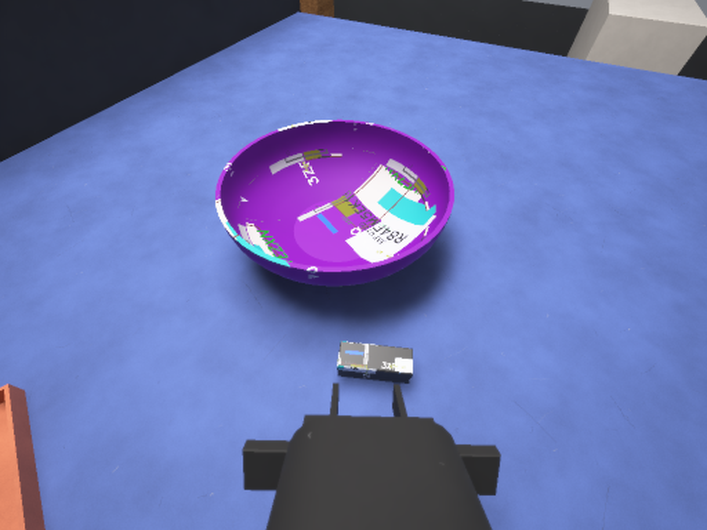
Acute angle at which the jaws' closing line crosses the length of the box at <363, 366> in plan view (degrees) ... 5
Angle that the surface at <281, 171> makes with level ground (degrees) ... 46
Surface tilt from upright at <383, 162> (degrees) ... 40
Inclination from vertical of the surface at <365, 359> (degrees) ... 90
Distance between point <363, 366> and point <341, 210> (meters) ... 0.188
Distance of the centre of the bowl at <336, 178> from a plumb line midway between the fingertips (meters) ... 0.194
